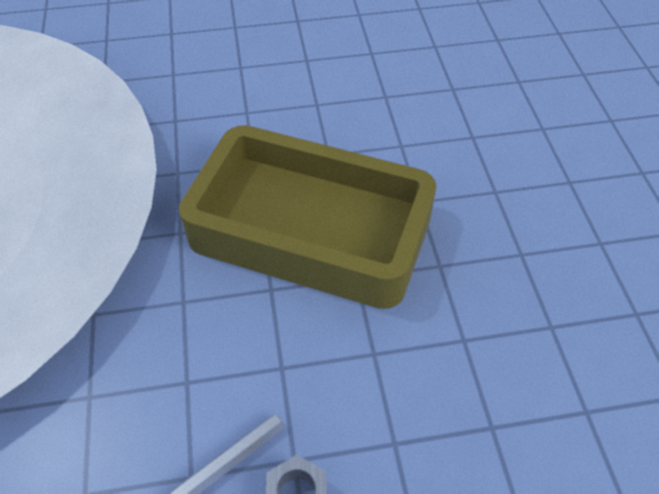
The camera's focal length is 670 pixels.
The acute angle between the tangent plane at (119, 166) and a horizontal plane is 10°.
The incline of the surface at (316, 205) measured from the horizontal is 0°.
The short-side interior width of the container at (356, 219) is 4.5 centimeters.
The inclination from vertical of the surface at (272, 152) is 0°.
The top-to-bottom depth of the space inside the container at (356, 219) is 1.5 centimeters.
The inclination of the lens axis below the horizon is 54°.
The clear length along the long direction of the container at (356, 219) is 8.2 centimeters.
